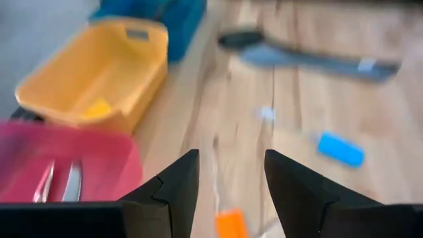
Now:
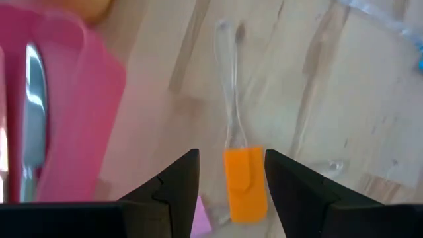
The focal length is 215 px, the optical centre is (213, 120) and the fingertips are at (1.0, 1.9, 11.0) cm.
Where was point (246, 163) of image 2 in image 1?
[232, 223]
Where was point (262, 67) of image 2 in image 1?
[231, 159]
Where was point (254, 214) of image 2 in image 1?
out of view
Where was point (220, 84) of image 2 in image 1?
[207, 172]
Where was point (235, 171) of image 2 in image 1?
[225, 230]
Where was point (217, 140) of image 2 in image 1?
[210, 210]
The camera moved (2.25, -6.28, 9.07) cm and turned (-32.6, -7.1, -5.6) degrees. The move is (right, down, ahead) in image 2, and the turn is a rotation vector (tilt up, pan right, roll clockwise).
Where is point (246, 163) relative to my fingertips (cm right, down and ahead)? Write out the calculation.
Same point in image 1: (232, 223)
Lens distortion: small
With the camera's turn undone = (232, 223) rotated by (32.6, 7.1, 5.6) degrees = (253, 97)
Shift in y = 97 - 163 = -66 px
Pixels from centre = 97 - 120 = -23 px
Depth = (focal length * move down - pixels from centre * move ahead) / shift = (215 * (-6.28) - (-23) * 9.07) / (-66) = (-1350.2 - (-208.61)) / (-66) = -1141.59 / (-66) = 17.3 cm
Right of the camera = (x - centre x) * depth / focal length = (246 - 213) * 17.3 / 215 = 2.7 cm
Down from the camera = (y - centre y) * depth / focal length = (163 - 120) * 17.3 / 215 = 3.5 cm
From the fingertips = (right, down, depth) - fingertips = (2.7, 3.5, 17.3) - (1.0, 1.9, 11.0) = (1.7, 1.6, 6.3) cm
Between the fingers? no
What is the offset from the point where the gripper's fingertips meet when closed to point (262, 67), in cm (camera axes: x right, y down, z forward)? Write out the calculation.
Same point in image 1: (231, 159)
Lens distortion: small
With the camera's turn undone = (231, 159) rotated by (32.6, 7.1, 5.6) degrees = (263, 35)
Shift in y = 35 - 67 = -32 px
Pixels from centre = 35 - 120 = -85 px
Depth = (focal length * move down - pixels from centre * move ahead) / shift = (215 * (-6.28) - (-85) * 9.07) / (-32) = (-1350.2 - (-770.95)) / (-32) = -579.25 / (-32) = 18.1 cm
Right of the camera = (x - centre x) * depth / focal length = (262 - 213) * 18.1 / 215 = 4.1 cm
Down from the camera = (y - centre y) * depth / focal length = (67 - 120) * 18.1 / 215 = -4.5 cm
From the fingertips = (right, down, depth) - fingertips = (4.1, -4.5, 18.1) - (1.0, 1.9, 11.0) = (3.1, -6.4, 7.1) cm
Between the fingers? no
